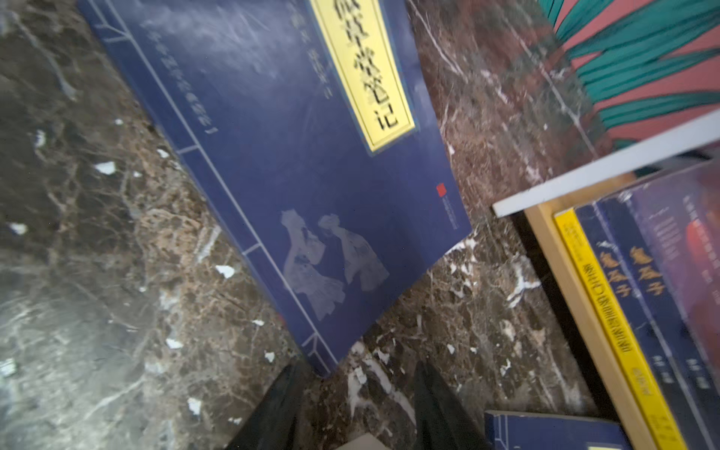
Question: The gripper tips — how far from the yellow-spined book at (608, 330), in millimeters? Leave out the unit.
Answer: 196

